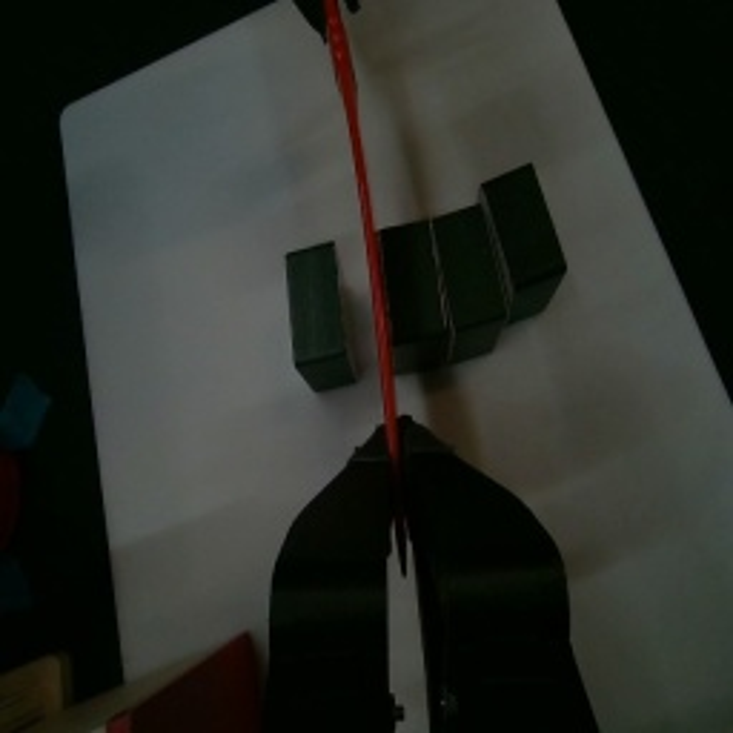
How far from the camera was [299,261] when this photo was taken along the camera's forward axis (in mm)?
171

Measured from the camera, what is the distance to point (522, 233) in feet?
0.51

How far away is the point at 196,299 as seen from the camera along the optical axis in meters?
0.21

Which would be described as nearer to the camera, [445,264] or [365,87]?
[445,264]

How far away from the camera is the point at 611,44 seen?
0.671ft

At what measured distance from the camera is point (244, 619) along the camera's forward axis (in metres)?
0.18

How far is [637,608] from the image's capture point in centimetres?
16.2

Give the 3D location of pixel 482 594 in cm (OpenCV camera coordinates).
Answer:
(1.9, 2.7, 7.2)

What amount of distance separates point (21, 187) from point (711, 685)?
0.35m

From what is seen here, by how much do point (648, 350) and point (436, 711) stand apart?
140 millimetres

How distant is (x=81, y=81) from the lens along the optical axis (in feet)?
0.78

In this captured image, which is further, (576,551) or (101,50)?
(101,50)

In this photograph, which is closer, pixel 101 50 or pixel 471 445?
pixel 471 445

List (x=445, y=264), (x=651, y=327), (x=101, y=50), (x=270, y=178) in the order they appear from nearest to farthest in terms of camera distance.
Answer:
(x=445, y=264)
(x=651, y=327)
(x=270, y=178)
(x=101, y=50)

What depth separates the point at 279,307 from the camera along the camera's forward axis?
7.91 inches

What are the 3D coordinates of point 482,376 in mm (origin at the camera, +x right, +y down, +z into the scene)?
(48, 0, 184)

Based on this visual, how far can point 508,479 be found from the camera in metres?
0.18

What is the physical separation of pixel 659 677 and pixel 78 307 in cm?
27.5

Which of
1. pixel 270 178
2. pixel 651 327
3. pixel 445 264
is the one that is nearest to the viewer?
pixel 445 264

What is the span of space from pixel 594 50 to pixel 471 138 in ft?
0.22

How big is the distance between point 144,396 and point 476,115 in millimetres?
182

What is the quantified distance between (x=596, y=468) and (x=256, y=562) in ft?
0.46

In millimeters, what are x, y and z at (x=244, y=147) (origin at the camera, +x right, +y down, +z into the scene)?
(-61, -85, 218)
